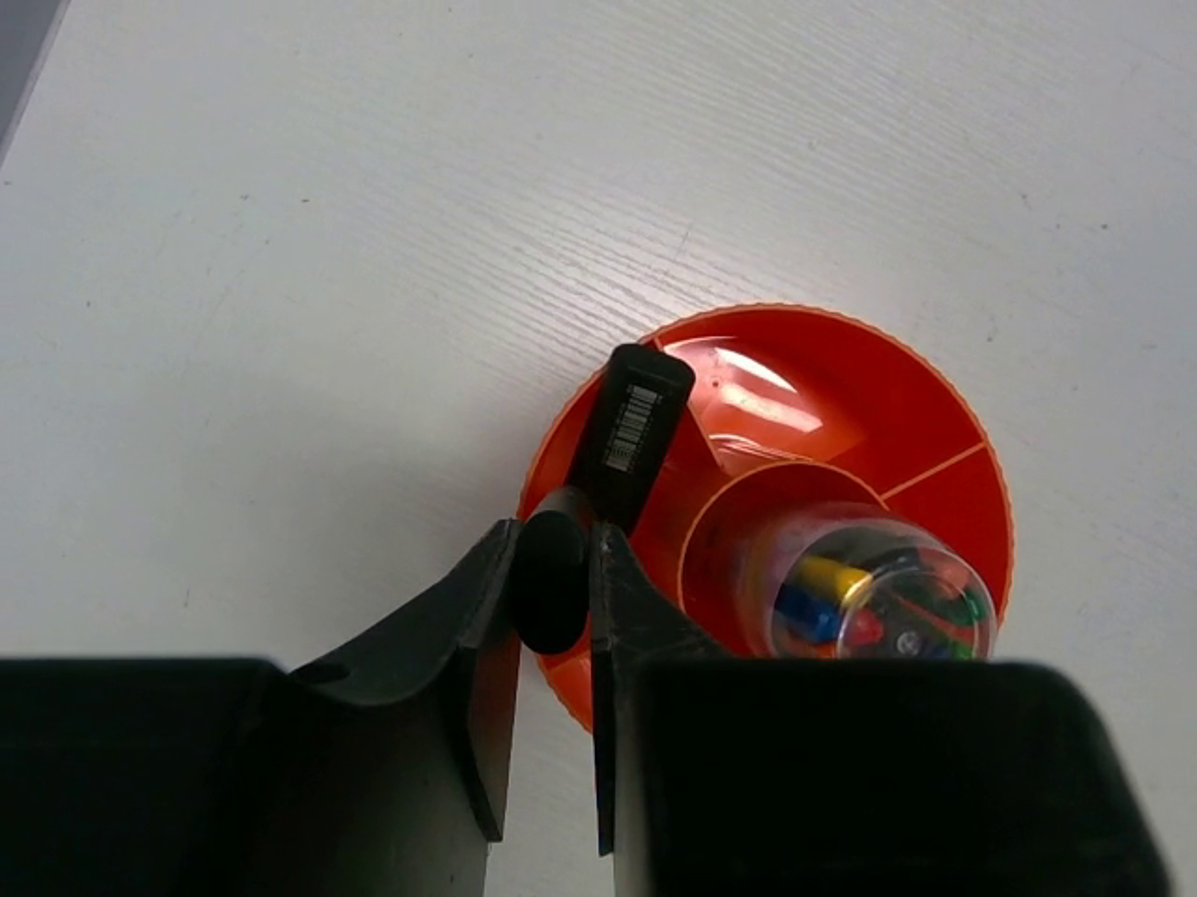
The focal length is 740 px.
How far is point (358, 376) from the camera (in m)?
0.30
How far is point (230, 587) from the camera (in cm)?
30.6
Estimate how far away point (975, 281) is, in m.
0.31
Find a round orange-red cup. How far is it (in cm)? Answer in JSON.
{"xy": [816, 410], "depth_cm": 29.1}
